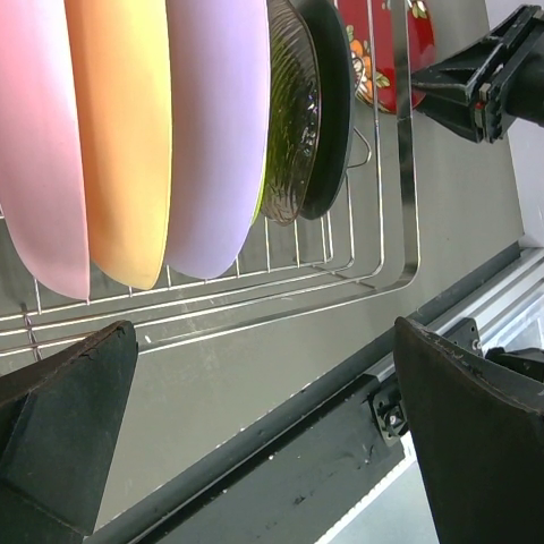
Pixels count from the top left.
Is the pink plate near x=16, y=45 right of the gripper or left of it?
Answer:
Left
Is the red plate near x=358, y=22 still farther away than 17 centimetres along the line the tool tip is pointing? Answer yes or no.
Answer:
Yes
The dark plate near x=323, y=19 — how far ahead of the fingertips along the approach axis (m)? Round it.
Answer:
0.21 metres
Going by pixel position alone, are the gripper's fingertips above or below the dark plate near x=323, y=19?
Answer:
Below
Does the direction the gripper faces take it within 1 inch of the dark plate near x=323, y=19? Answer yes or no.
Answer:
No
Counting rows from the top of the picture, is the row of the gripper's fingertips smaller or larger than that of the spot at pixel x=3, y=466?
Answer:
Smaller
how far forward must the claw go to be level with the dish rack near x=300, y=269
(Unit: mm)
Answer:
197 millimetres
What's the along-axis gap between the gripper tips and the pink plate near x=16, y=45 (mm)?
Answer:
42 millimetres
